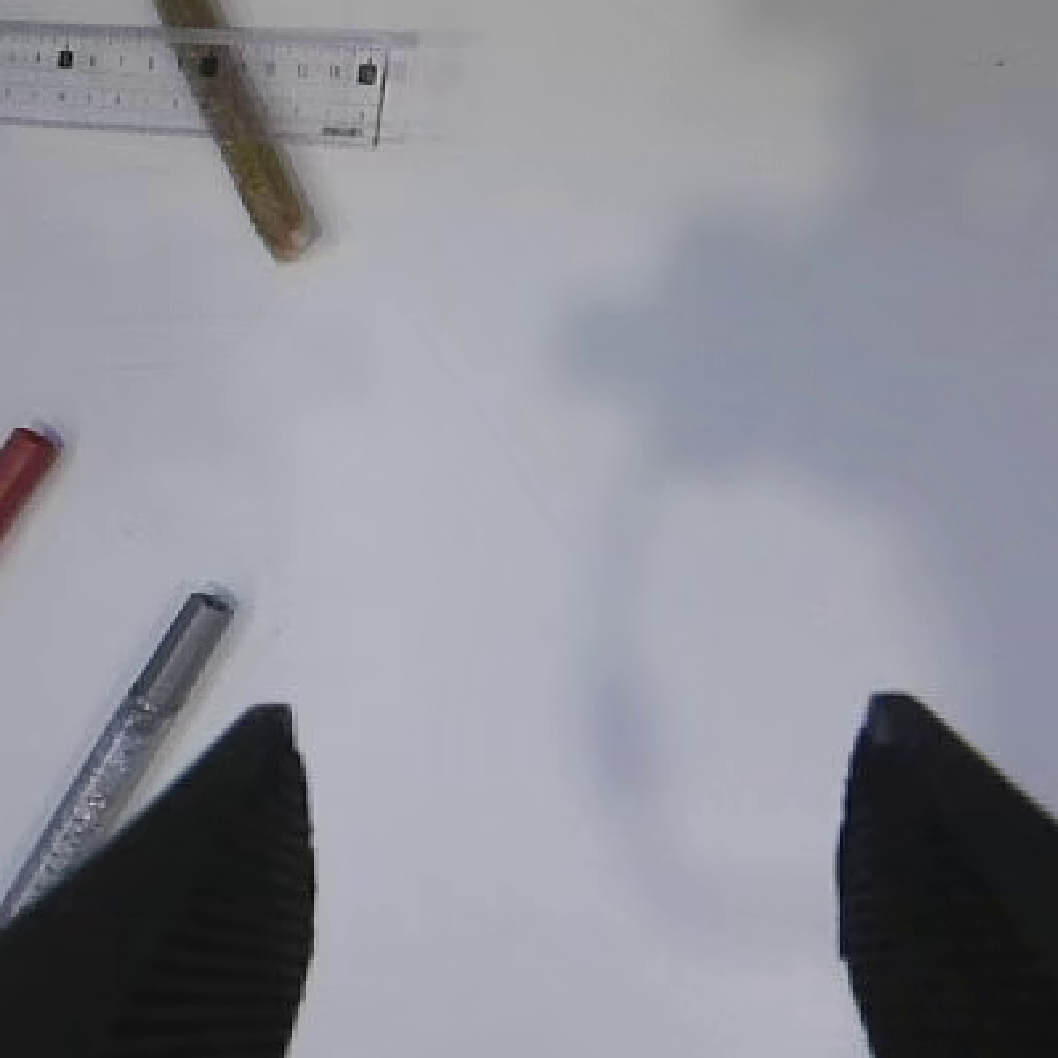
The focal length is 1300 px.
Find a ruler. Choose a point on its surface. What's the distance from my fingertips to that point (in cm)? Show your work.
Where the fingertips would meet: pixel (568, 735), depth ≈ 12.1 cm
Ruler: pixel (328, 86), depth ≈ 36.0 cm
Forward = object depth - fingertip depth = 36.0 - 12.1 = 23.9 cm
Right of the fingertips ≈ -6.8 cm
Down from the fingertips ≈ -12.9 cm
Distance = sqrt(forward^2 + right^2 + down^2) = sqrt(23.9^2 + (-6.8)^2 + (-12.9)^2) = 28.0 cm
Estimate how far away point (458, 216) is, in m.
0.35
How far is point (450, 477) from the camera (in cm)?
35.0
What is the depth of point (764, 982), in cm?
32.0
